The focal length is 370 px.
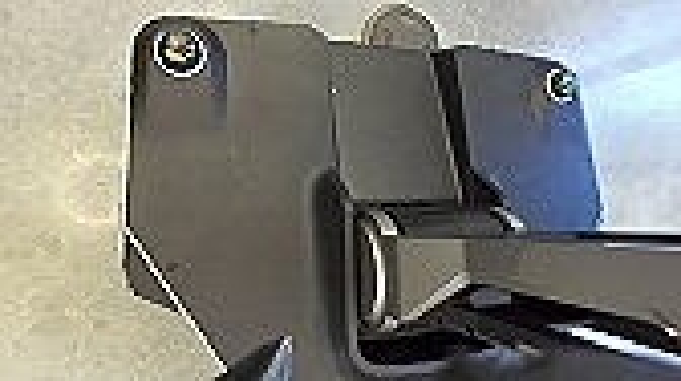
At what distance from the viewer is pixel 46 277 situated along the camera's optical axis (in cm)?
62.3

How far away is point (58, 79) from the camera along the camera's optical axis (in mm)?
629

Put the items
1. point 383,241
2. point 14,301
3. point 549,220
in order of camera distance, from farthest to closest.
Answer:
point 14,301 → point 549,220 → point 383,241

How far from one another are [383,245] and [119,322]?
0.557 m

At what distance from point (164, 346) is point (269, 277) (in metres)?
0.415

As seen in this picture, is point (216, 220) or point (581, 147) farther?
point (581, 147)

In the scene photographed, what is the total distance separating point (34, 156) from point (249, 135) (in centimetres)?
46.2

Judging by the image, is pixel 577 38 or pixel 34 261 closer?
pixel 34 261

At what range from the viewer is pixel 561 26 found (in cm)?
99.7

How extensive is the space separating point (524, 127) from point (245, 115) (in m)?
0.401

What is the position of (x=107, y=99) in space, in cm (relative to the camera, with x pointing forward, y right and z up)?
(65.1, -41.3, 16.2)

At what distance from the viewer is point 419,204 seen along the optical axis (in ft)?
1.619

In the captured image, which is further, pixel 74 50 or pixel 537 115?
pixel 74 50

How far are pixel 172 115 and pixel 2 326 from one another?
0.522 metres

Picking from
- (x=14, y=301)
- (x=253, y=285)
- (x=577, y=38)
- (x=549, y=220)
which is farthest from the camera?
(x=577, y=38)

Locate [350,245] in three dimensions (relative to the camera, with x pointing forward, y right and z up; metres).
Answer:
(0.381, 0.011, -0.057)

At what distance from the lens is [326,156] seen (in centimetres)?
43.4

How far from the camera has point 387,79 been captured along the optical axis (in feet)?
1.761

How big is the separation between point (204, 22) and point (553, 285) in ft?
1.411

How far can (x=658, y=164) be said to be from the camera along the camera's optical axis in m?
1.080

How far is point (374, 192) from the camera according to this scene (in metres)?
0.477

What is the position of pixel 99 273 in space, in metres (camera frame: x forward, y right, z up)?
(0.645, -0.423, -0.146)

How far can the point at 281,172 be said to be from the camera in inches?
16.41
